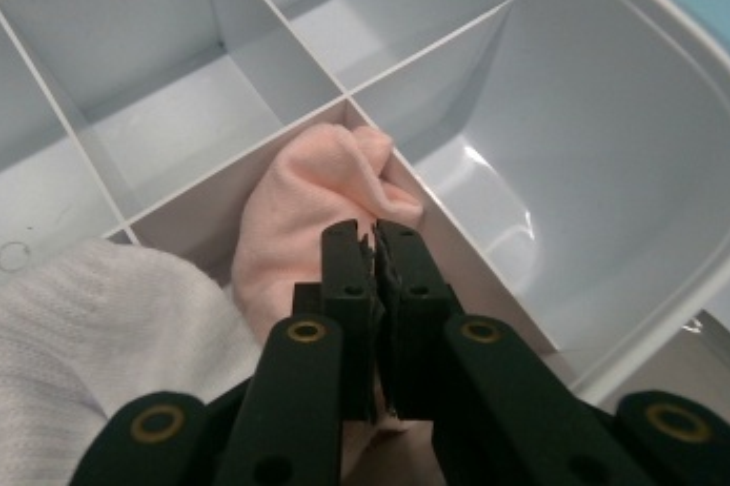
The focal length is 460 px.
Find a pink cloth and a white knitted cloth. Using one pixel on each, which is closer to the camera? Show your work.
Pink cloth: at (320, 188), depth ≈ 10.9 cm
White knitted cloth: at (110, 327), depth ≈ 8.4 cm
Compare the depths: 8.4 < 10.9
Answer: white knitted cloth
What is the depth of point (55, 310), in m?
0.084
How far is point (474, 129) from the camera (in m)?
0.168
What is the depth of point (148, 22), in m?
0.155
